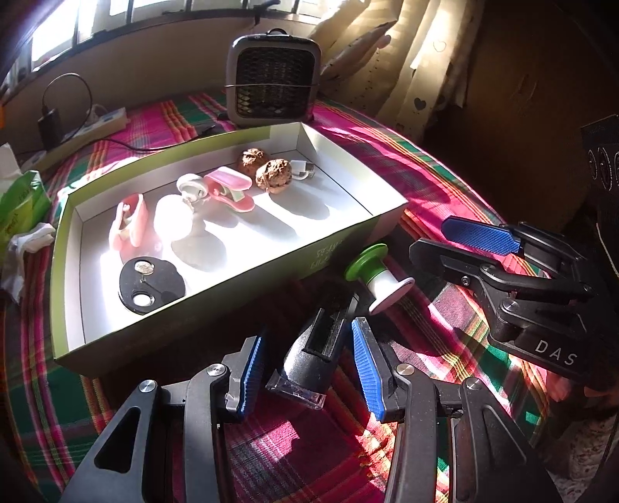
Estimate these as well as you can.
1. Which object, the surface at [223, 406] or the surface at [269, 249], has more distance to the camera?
surface at [269, 249]
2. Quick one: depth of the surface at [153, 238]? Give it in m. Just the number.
0.144
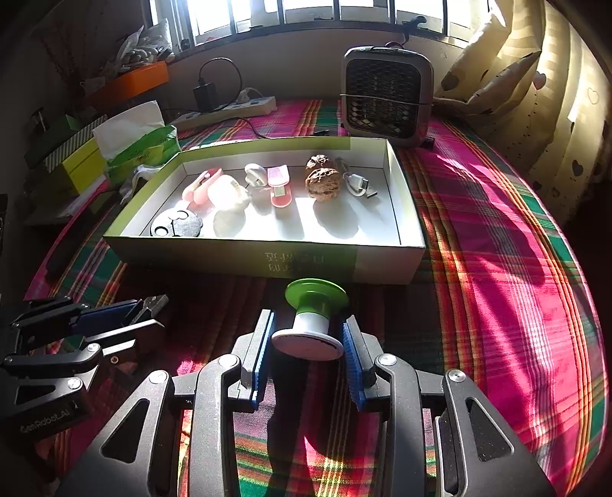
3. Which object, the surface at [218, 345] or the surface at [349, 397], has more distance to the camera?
surface at [218, 345]
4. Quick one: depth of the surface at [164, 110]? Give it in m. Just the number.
0.526
